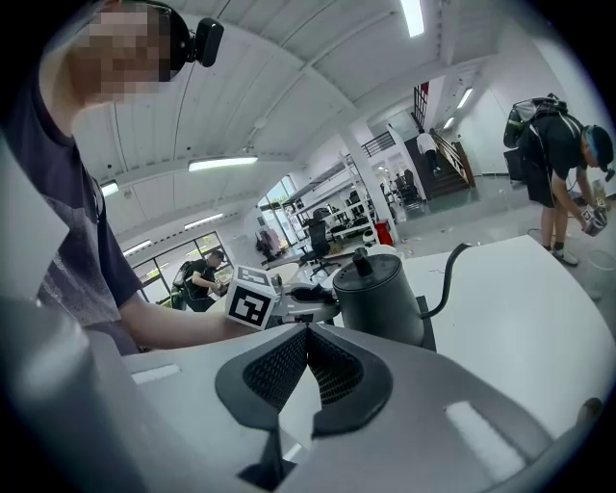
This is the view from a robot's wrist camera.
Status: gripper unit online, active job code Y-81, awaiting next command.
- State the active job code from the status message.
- Y-81
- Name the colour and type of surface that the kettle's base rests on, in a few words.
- A white tabletop
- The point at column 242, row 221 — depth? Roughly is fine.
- 4.9 m
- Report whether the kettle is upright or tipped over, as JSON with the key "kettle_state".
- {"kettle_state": "upright"}
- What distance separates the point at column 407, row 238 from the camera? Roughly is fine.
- 2.5 m
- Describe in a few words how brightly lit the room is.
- Brightly lit
